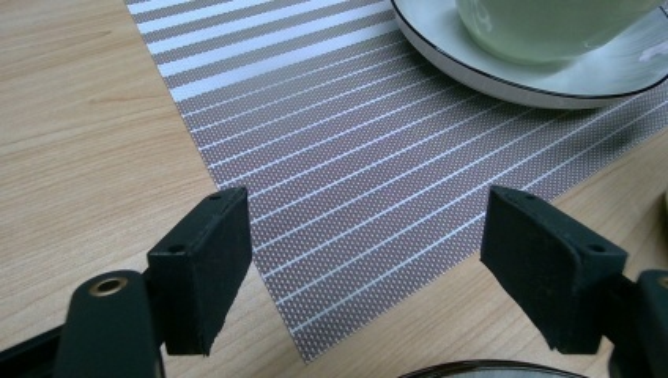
- need distance pixel (352, 282) to pixel (497, 227)
I need it in inches.
= 2.8
- In the actual world, pixel (194, 348) is how far from pixel (227, 57)? I need it in inches.
= 7.4
- What's the camera depth reading for pixel (497, 227)? I need it in inches.
= 3.7
- please estimate depth for pixel (326, 337)
I need it in inches.
= 5.3
- From where this photo was taken, how far away is pixel (522, 300)? I need it in inches.
= 3.3
- I'm trying to figure out how much farther back pixel (227, 57) is than pixel (352, 282). Any idea? I need it in inches.
= 2.6
- Would pixel (416, 213) be more than 5 inches from the camera in this shot? (Y/N)
= Y.
